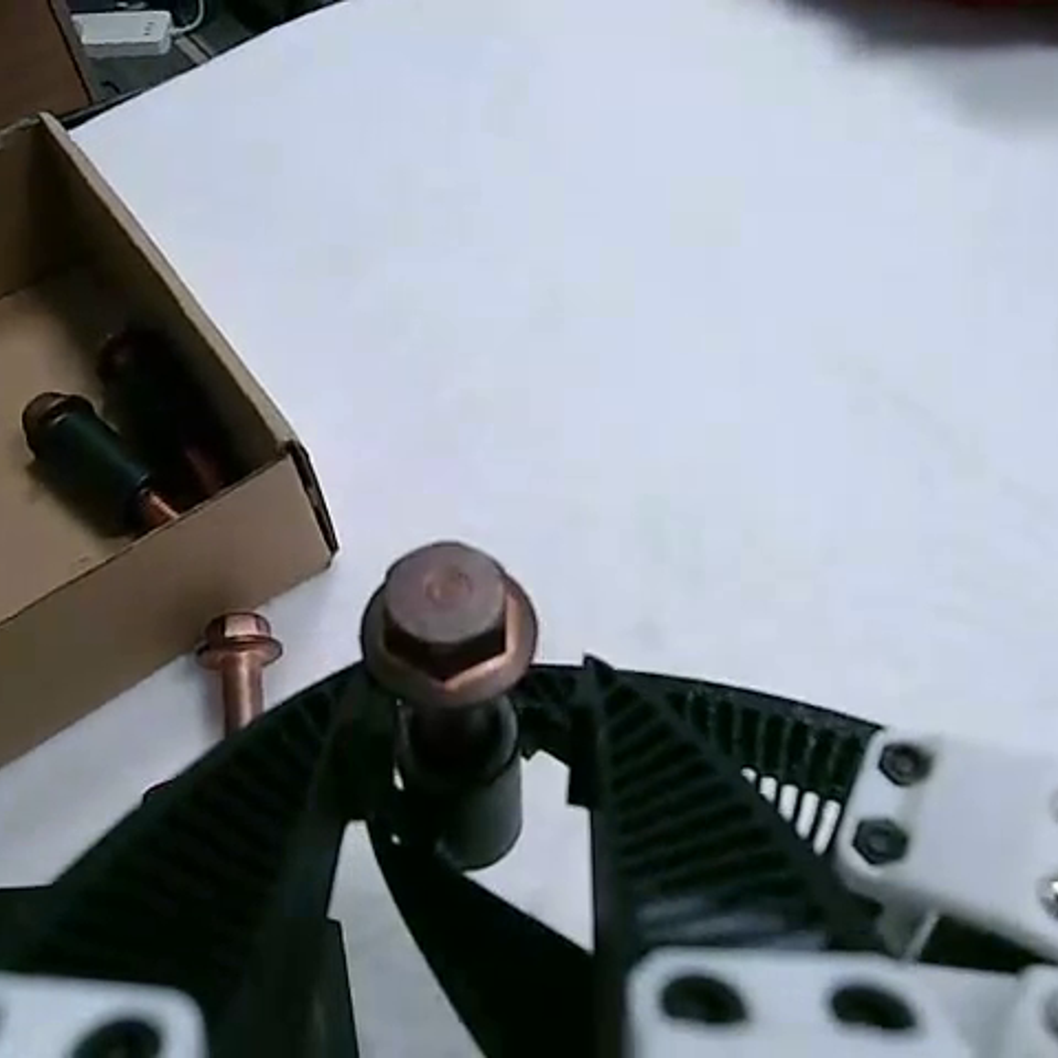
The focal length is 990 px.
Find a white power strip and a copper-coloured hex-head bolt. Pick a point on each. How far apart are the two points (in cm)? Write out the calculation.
White power strip: at (113, 34), depth ~ 179.1 cm
Copper-coloured hex-head bolt: at (450, 622), depth ~ 10.7 cm
Offset across the image ~ 109.0 cm
Depth offset = 179.1 - 10.7 = 168.4 cm
Distance = sqrt(offset across the image**2 + depth offset**2) = sqrt(109.0**2 + 168.4**2) = 200.6 cm
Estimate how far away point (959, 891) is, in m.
0.107
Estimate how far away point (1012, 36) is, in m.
0.376
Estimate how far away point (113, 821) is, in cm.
24.1
